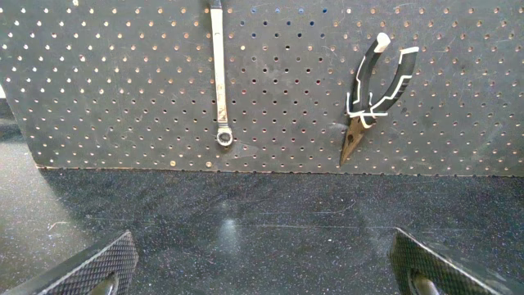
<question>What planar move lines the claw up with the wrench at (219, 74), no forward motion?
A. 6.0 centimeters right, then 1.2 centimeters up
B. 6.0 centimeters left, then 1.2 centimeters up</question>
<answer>B</answer>
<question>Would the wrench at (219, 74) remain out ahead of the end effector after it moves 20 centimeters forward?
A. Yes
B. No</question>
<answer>A</answer>
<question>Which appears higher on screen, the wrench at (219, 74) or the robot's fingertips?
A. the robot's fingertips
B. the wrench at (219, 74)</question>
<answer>B</answer>
